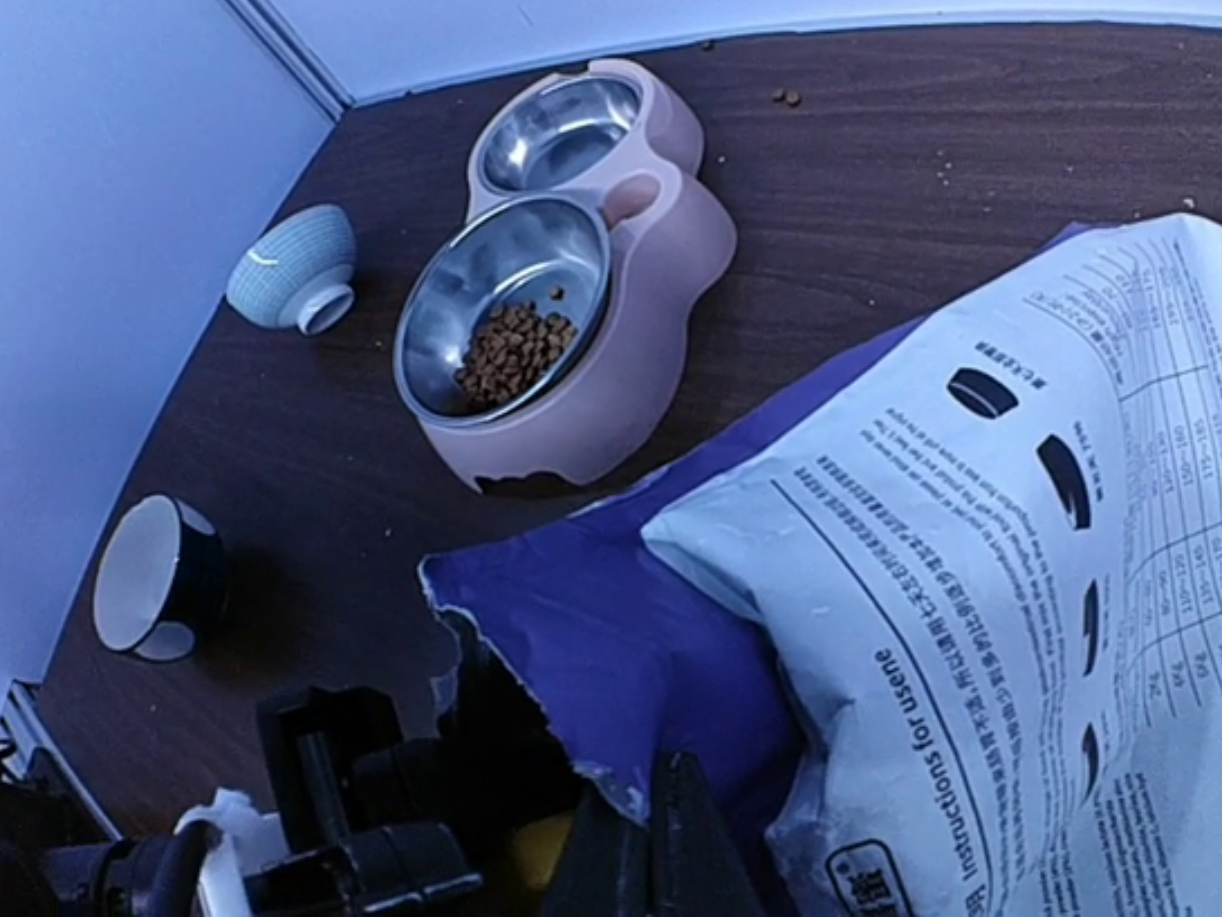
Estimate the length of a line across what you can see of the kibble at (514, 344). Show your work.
Real span ~ 6.1 cm
Opposite edges: (466, 393), (545, 314)
Span in the image = sqrt((545 - 466)**2 + (393 - 314)**2) = 112 px
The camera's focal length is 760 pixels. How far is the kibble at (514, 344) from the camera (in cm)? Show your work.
Distance = focal length * real span / span in the image = 760 * 6.1 / 112 = 41.4 cm
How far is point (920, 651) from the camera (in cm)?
10.2
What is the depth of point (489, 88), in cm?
65.1
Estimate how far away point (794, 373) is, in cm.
36.5
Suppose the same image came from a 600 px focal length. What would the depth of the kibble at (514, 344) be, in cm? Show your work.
Distance = focal length * real span / span in the image = 600 * 6.1 / 112 = 32.7 cm
